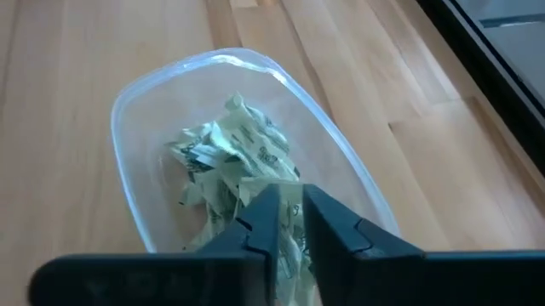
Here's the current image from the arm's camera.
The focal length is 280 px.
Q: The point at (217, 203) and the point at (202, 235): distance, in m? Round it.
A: I'd say 0.02 metres.
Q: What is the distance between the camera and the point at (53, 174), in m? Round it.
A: Roughly 0.16 metres.
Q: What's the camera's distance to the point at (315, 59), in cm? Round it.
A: About 22 centimetres.
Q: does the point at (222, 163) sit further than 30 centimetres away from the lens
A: no
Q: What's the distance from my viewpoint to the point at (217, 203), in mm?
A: The point at (217, 203) sits about 133 millimetres away.
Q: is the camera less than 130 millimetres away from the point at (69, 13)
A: no
